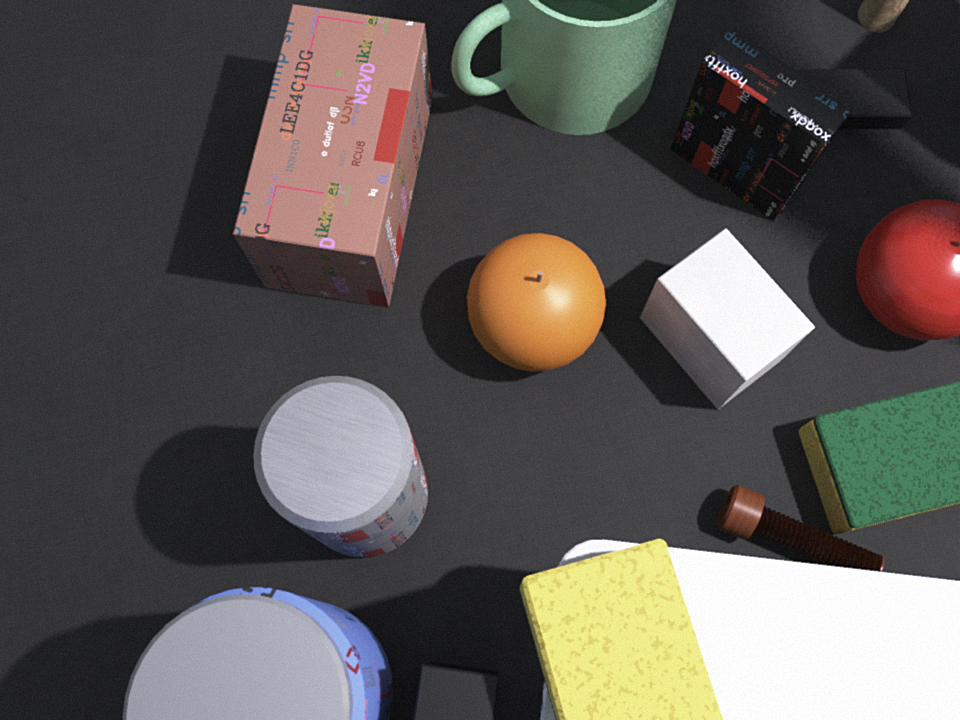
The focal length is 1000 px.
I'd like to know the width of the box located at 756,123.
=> approx. 74 millimeters
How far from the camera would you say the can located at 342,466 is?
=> approx. 410 millimeters
